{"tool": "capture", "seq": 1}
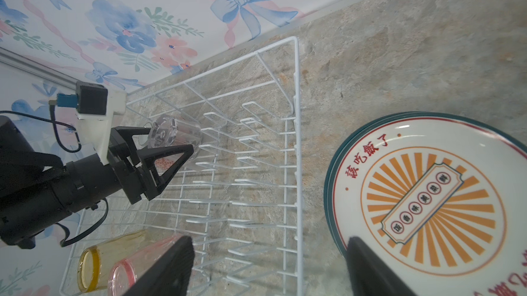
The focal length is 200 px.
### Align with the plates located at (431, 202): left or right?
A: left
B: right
B

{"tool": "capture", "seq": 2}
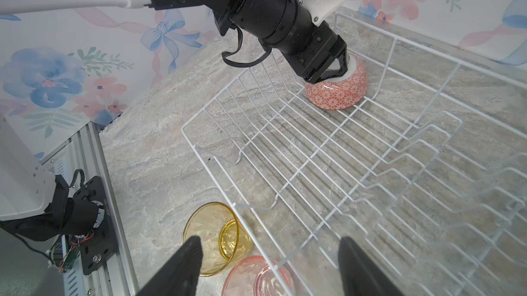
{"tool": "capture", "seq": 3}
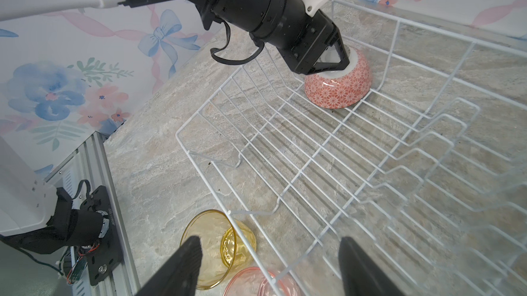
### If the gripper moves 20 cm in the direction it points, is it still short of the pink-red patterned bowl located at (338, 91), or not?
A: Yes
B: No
A

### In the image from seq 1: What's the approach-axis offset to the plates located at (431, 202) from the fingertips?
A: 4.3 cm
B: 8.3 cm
B

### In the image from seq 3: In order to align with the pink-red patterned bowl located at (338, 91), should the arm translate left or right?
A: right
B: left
A

